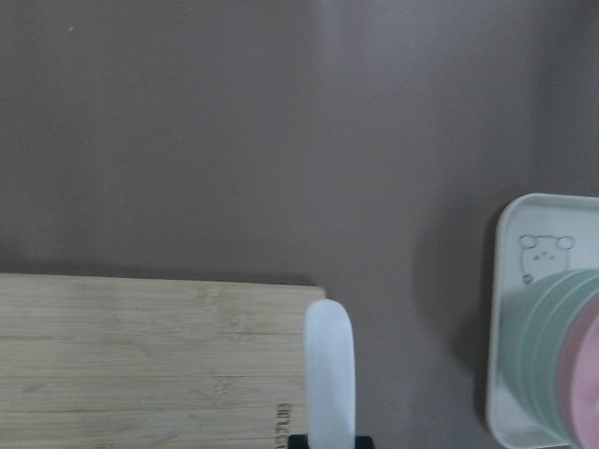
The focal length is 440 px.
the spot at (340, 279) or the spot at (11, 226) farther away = The spot at (340, 279)
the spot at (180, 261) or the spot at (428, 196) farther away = The spot at (428, 196)
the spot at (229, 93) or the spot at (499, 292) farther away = The spot at (499, 292)
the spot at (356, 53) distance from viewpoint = 35.0 cm
